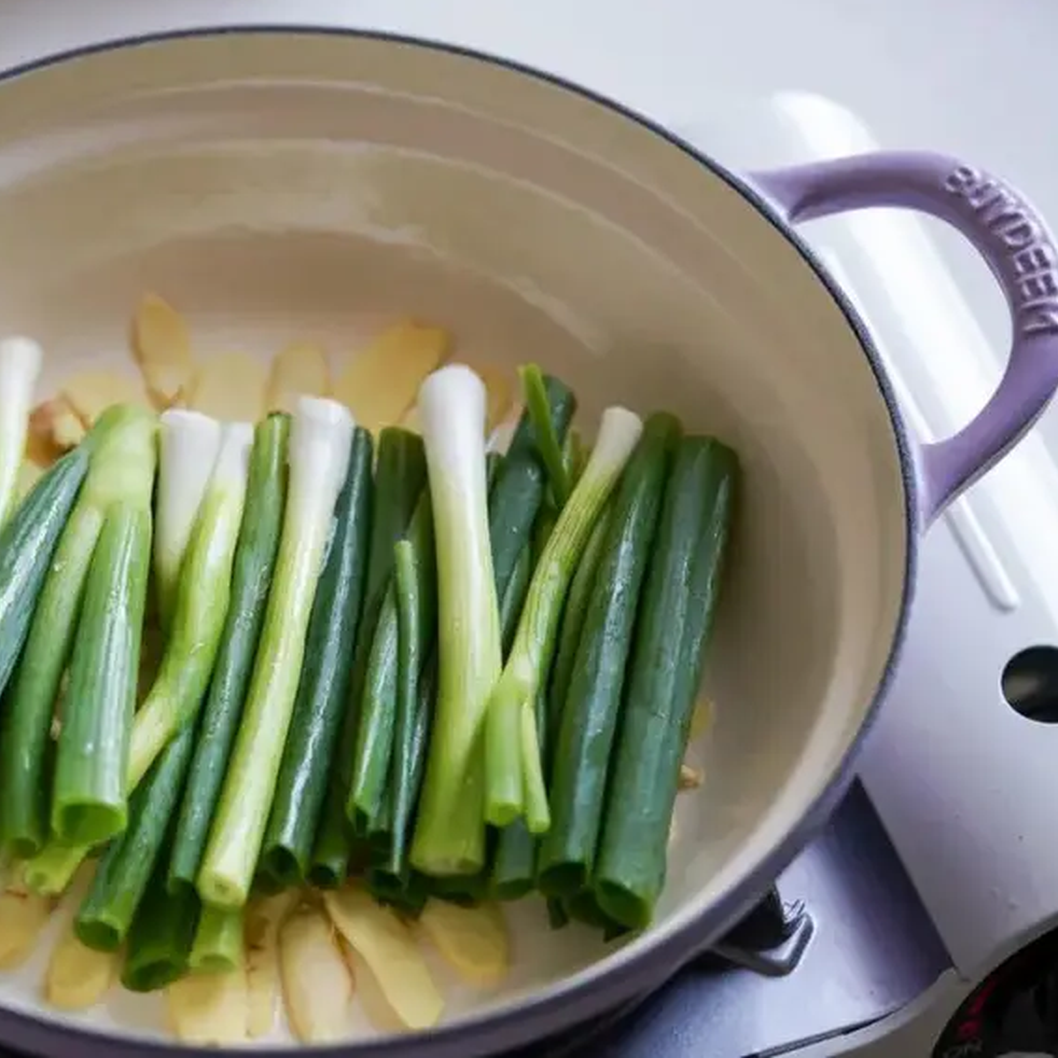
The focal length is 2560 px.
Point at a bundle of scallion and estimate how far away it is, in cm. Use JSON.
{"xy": [293, 661], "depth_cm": 46.6}
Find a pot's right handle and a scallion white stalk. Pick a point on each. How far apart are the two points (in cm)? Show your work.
Pot's right handle: pixel (1004, 260), depth ≈ 45.2 cm
Scallion white stalk: pixel (458, 624), depth ≈ 46.6 cm
Gap across the image ≈ 11.6 cm
Depth gap = 46.6 - 45.2 = 1.4 cm
Distance = √(gap across the image² + depth gap²) = √(11.6² + 1.4²) = 11.7 cm
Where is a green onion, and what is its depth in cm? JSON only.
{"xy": [278, 648], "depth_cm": 46.6}
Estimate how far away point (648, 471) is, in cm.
48.6
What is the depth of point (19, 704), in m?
0.455
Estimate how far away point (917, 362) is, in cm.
48.9
